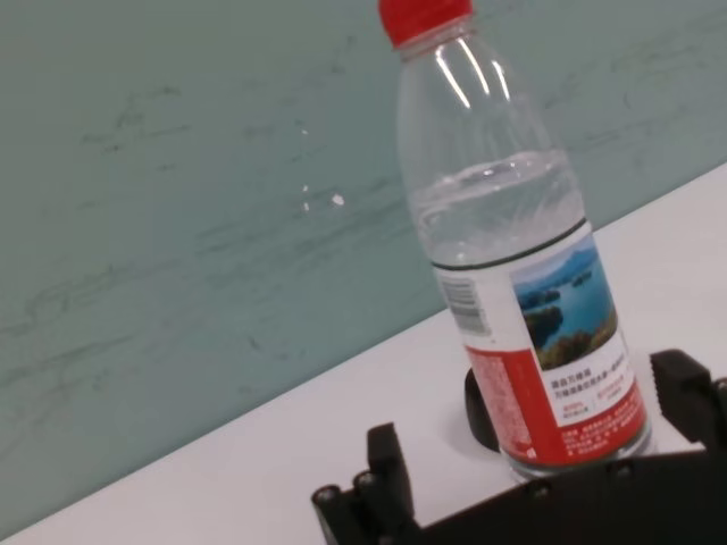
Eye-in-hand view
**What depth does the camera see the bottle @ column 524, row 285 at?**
24.5 centimetres

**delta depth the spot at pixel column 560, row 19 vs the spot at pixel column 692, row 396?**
41.3 centimetres

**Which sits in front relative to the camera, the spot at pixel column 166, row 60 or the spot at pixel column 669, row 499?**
The spot at pixel column 669, row 499

